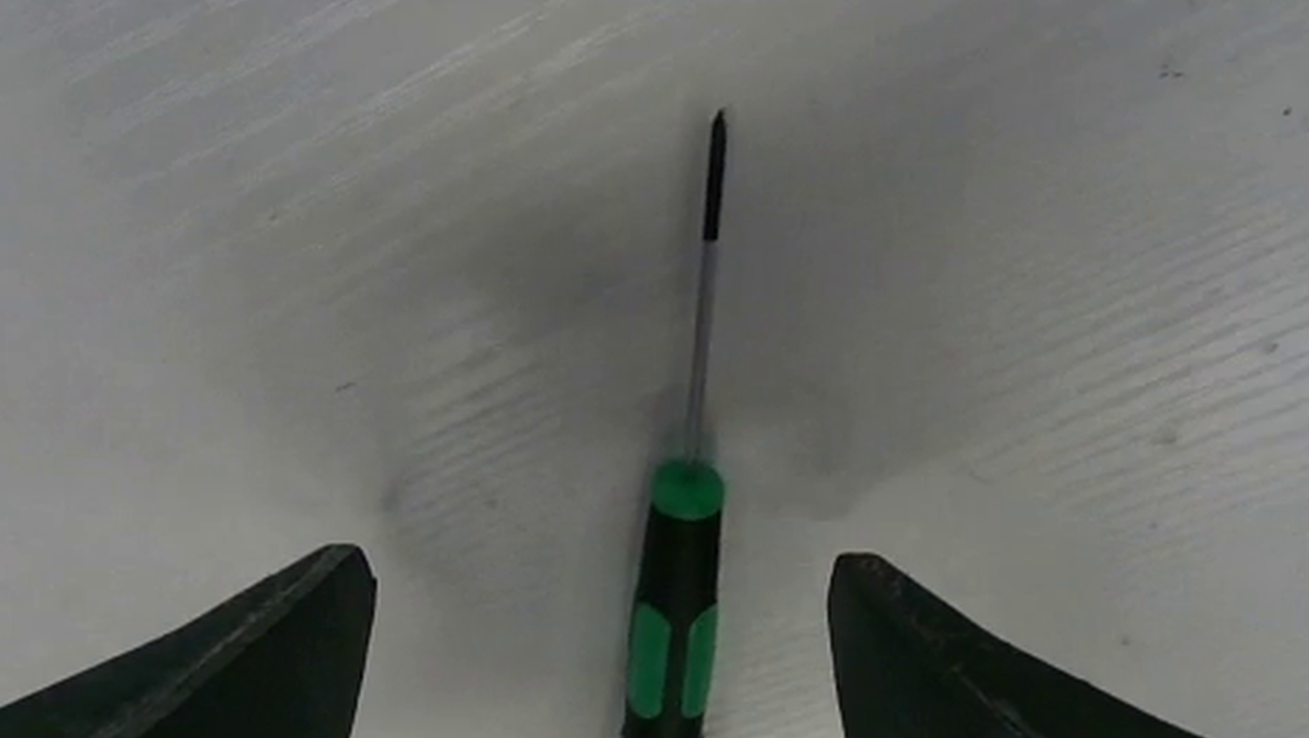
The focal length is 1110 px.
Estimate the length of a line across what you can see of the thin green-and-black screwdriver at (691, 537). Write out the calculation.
Real size ~ 1.0 cm
Edge pixels: (646, 534), (719, 540)
Apparent size = sqrt((719 - 646)**2 + (540 - 534)**2) = 73 px
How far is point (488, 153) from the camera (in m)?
0.126
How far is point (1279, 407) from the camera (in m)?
0.148
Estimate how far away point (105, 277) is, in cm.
13.4
